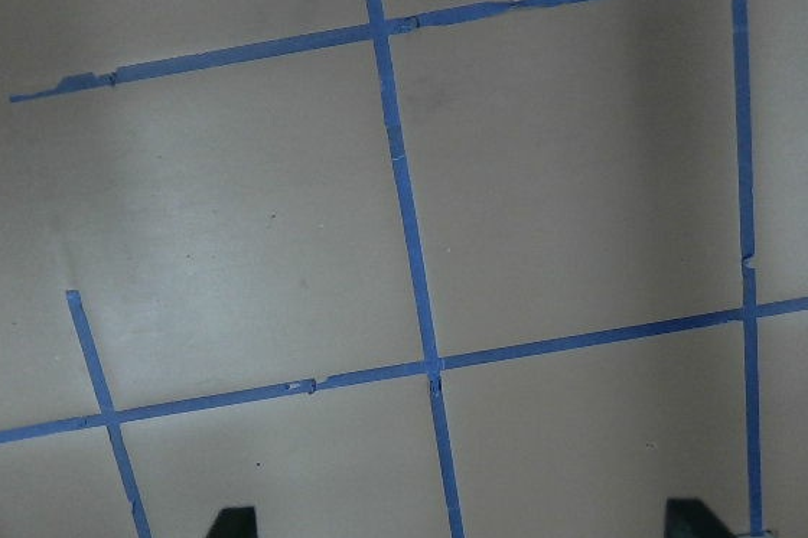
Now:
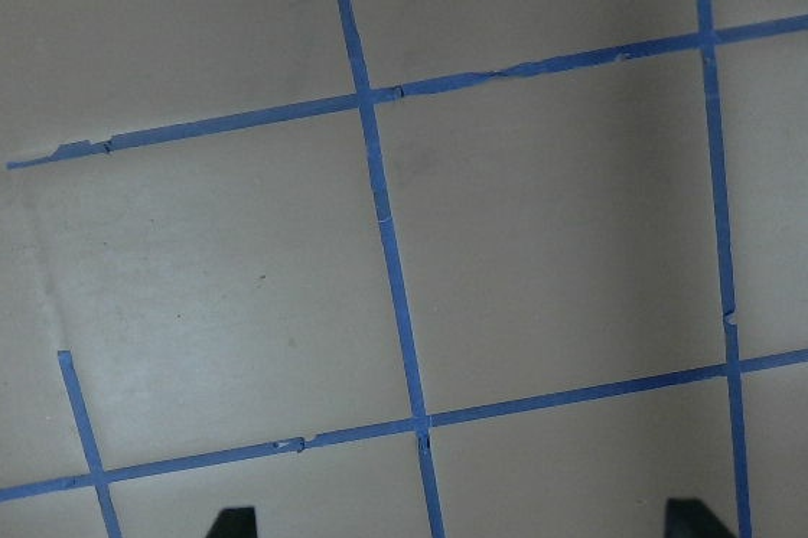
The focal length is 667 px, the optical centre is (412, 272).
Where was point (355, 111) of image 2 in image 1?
[369, 43]
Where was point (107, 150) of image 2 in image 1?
[112, 83]
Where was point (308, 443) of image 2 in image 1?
[319, 385]
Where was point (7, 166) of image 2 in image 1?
[10, 99]
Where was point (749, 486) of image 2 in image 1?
[761, 431]
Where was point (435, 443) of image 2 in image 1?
[446, 385]
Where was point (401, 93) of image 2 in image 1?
[417, 23]
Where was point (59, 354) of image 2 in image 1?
[68, 293]
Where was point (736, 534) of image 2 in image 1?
[746, 478]
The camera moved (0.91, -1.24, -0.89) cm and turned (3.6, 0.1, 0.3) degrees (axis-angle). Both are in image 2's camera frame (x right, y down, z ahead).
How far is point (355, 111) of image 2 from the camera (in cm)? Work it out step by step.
In image 1: (369, 43)
Lens distortion: small
Corrected for the turn = (369, 43) rotated by (-3.6, -0.1, -0.3) degrees = (368, 89)
Shift in y = 89 - 111 = -22 px
Pixels from centre = 89 - 272 = -183 px
Depth = (focal length × move down - pixels from centre × move ahead) / shift = (667 × (-1.24) - (-183) × (-0.89)) / (-22) = (-827.08 - 162.87) / (-22) = -989.95 / (-22) = 45.0 cm
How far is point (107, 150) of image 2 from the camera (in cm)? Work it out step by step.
In image 1: (112, 83)
Lens distortion: small
Corrected for the turn = (112, 83) rotated by (-3.6, -0.1, -0.3) degrees = (114, 129)
Shift in y = 129 - 150 = -21 px
Pixels from centre = 129 - 272 = -143 px
Depth = (focal length × move down - pixels from centre × move ahead) / shift = (667 × (-1.24) - (-143) × (-0.89)) / (-21) = (-827.08 - 127.27) / (-21) = -954.35 / (-21) = 45.4 cm
